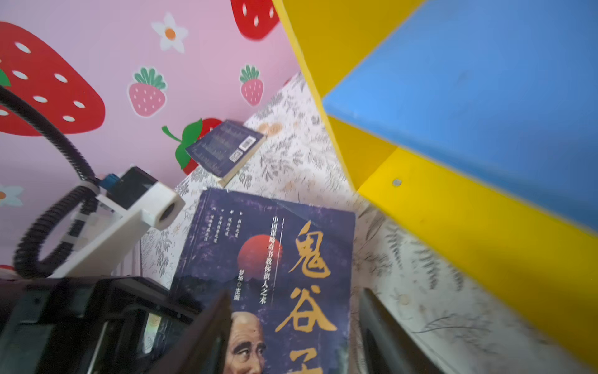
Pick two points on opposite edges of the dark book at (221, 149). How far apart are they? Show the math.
True size: about 12.6 cm
Edge pixels: (204, 168), (243, 126)
Size in the image = sqrt((243 - 204)^2 + (168 - 126)^2) = 57 px
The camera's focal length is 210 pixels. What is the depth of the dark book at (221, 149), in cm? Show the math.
Depth = focal length * true size / size in the image = 210 * 12.6 / 57 = 46.4 cm
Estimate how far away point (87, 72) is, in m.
0.39
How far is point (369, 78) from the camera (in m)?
0.16
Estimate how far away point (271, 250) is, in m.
0.18
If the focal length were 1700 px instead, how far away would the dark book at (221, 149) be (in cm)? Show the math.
Depth = focal length * true size / size in the image = 1700 * 12.6 / 57 = 375.8 cm
